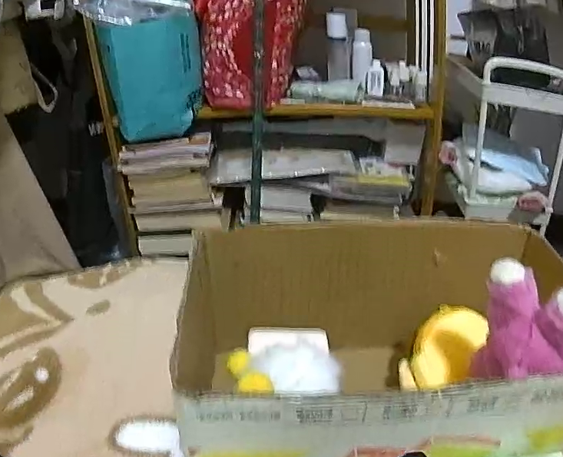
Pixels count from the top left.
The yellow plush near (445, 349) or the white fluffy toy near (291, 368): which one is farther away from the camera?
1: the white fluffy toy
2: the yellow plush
2
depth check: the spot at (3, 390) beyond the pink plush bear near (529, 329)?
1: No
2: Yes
2
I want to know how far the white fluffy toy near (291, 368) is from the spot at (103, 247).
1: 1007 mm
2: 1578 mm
1
